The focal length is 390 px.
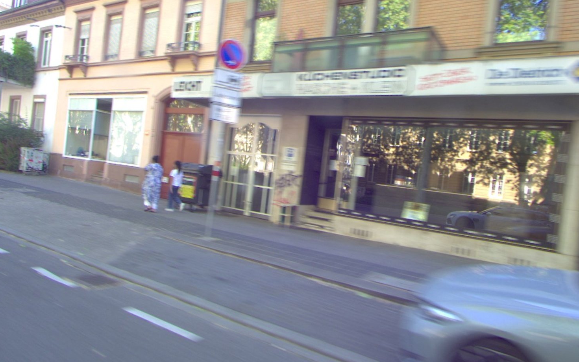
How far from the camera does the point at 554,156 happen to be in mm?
8678

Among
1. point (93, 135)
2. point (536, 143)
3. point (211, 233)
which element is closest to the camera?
point (211, 233)

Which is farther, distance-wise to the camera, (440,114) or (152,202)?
(152,202)

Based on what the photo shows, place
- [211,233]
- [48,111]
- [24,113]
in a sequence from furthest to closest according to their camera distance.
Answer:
[24,113]
[48,111]
[211,233]

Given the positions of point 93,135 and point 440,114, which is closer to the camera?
point 440,114

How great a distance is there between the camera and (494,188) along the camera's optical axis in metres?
16.1

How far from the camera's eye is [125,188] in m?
15.5

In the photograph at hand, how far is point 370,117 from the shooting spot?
1015cm

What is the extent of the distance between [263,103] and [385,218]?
16.7 ft

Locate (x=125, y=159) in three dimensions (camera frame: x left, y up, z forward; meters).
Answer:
(6.66, 0.81, 15.89)

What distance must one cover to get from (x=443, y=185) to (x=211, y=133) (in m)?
7.80

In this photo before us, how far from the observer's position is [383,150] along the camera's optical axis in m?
15.8

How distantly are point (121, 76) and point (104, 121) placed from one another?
2569 millimetres

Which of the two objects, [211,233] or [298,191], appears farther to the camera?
[298,191]

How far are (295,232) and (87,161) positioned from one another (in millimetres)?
11836

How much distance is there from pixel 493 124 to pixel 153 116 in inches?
459

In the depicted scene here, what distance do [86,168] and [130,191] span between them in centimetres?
338

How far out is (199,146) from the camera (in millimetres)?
13916

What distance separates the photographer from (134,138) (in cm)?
1563

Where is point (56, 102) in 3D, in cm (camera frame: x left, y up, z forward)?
(1120, 364, 1886)

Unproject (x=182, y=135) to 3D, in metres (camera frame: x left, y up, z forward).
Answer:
(3.94, 1.60, 14.42)

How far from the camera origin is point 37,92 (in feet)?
65.5

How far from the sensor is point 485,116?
8697 millimetres
